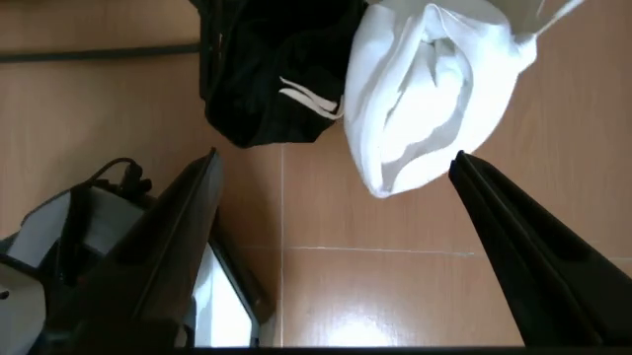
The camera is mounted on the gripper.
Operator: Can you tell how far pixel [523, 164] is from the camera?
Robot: about 66.2 cm
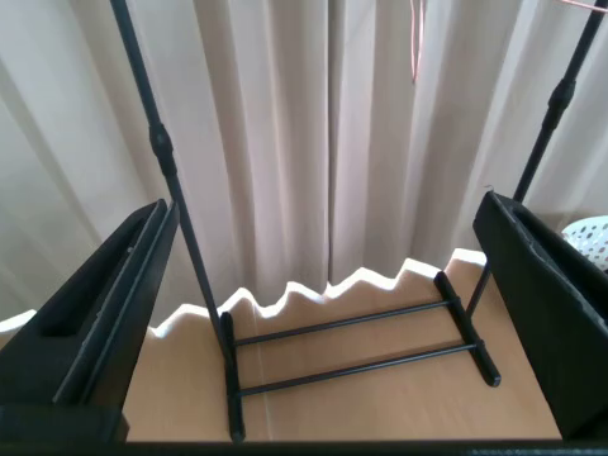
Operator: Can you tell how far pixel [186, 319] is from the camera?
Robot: about 141.4 cm
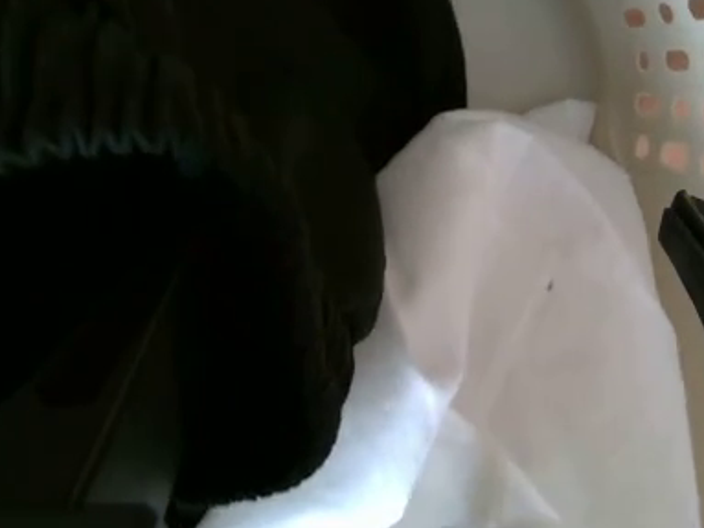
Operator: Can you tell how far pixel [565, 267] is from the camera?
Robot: about 25.9 cm
